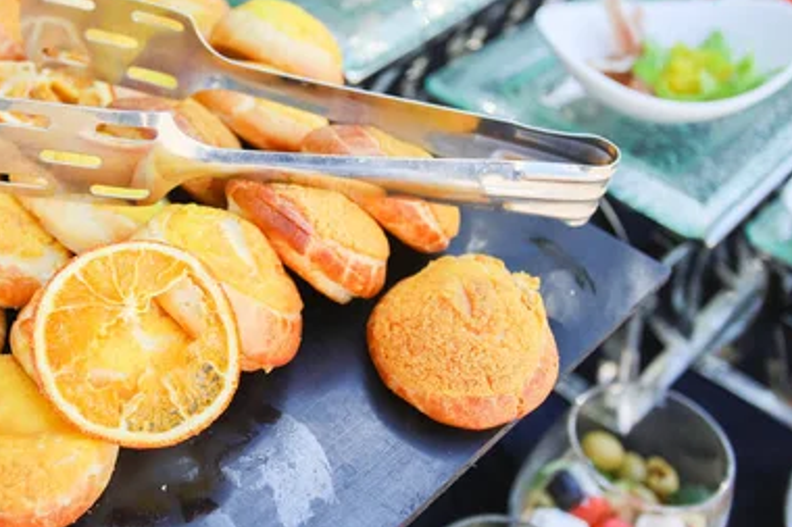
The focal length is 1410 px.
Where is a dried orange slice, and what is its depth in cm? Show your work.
Pixel: (136, 344)
Edge pixels: (53, 280), (221, 411)
Span in pixels = √((221 - 53)² + (411 - 280)²) = 213 px
Real span ≈ 6.3 cm
Distance = focal length × real span / span in pixels = 1410 × 6.3 / 213 = 41.7 cm
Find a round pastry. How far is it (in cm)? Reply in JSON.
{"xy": [1, 457], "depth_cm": 39.7}
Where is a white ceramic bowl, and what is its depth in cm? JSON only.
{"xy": [686, 26], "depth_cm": 61.4}
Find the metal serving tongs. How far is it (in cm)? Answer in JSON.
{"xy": [174, 155], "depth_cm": 43.0}
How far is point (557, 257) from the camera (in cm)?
48.1
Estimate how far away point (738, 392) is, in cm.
61.5
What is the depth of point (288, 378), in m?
0.44
